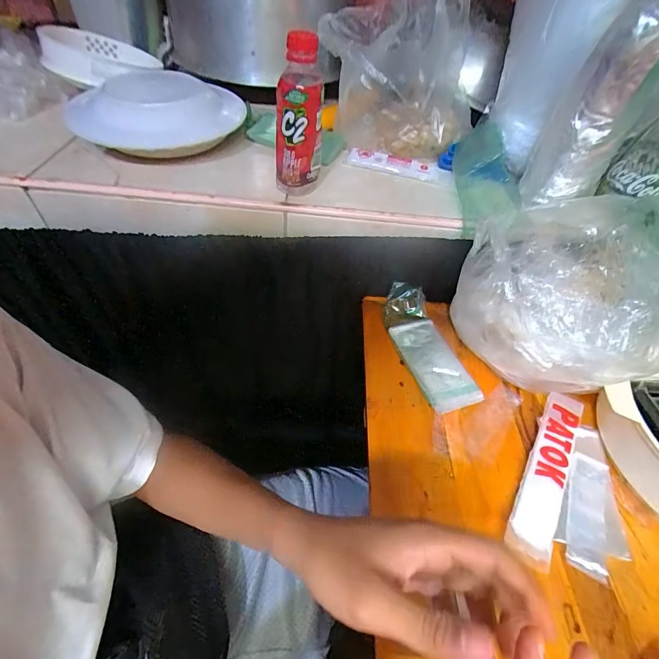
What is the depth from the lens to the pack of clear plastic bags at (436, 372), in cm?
46.2
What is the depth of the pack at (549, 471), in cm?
37.6
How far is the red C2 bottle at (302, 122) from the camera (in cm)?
39.7
